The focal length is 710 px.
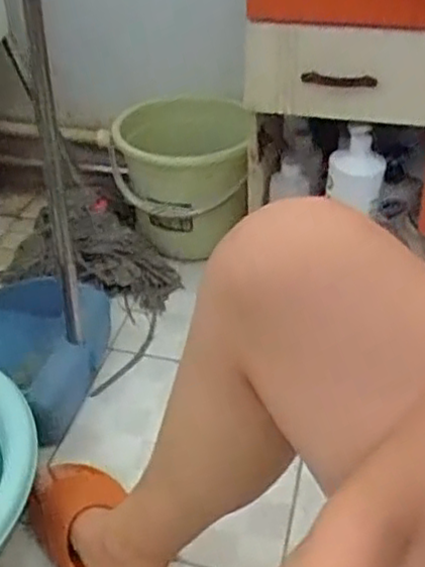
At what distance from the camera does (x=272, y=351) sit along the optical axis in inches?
16.97

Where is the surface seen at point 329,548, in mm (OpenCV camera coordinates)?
(60, 136, 370)

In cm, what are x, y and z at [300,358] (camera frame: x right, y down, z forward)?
(5.3, 4.5, 42.8)

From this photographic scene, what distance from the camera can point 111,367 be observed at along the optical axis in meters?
0.997

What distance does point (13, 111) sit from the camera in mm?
1326

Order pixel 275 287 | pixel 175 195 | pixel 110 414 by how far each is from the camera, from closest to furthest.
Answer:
pixel 275 287 < pixel 110 414 < pixel 175 195

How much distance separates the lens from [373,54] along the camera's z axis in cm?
82.7

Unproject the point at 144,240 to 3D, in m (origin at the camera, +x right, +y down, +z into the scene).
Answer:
(-0.112, -0.071, 1.162)

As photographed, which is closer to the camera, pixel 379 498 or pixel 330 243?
pixel 379 498

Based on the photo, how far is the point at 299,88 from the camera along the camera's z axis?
0.837 m

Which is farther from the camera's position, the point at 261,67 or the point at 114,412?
the point at 114,412

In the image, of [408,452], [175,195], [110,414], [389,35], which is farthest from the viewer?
[175,195]

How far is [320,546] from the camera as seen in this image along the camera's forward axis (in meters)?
0.375

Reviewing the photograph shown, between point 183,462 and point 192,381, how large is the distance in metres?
0.086

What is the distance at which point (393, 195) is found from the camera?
1.066m

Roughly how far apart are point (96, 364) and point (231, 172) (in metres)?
0.356

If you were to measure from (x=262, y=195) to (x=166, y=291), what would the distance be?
222 mm

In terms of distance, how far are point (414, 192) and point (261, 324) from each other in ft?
2.387

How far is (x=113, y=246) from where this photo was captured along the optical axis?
3.755ft

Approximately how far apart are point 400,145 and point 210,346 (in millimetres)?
615

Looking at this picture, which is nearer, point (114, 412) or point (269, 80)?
point (269, 80)

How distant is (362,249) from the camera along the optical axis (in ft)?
1.377

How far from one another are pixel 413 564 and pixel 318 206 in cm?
20.2
